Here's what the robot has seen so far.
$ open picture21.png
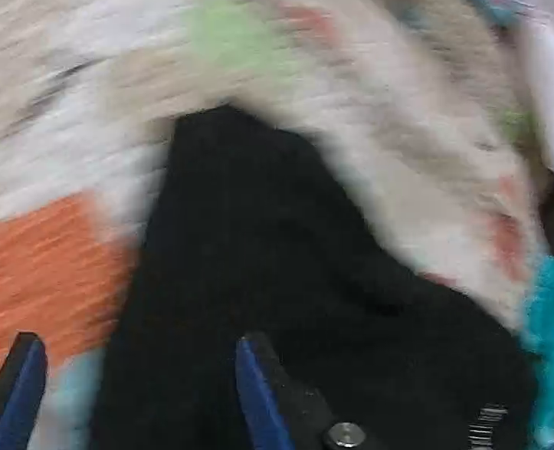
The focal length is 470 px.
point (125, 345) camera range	7.1 inches
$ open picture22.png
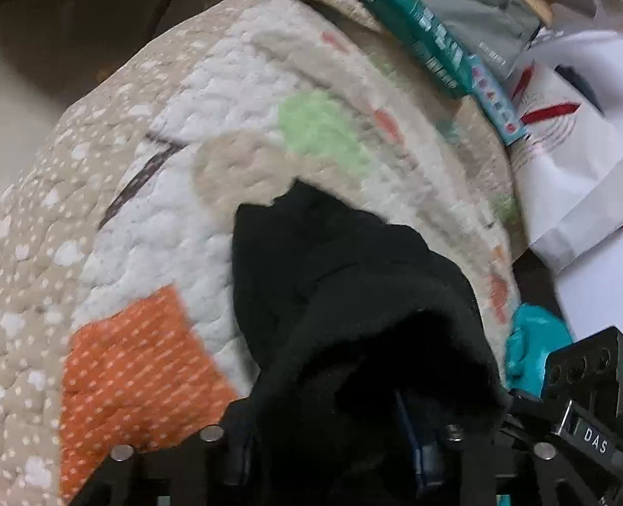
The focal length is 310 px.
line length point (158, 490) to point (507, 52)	33.7 inches
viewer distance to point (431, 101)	18.7 inches
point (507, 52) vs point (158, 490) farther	point (507, 52)
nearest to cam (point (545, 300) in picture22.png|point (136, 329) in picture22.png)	point (136, 329) in picture22.png
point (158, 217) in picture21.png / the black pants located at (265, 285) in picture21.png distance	2.4 inches
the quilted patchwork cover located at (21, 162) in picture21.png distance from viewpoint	7.4 inches
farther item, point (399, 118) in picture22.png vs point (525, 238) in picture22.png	point (525, 238) in picture22.png
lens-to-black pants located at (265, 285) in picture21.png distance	8.8 inches
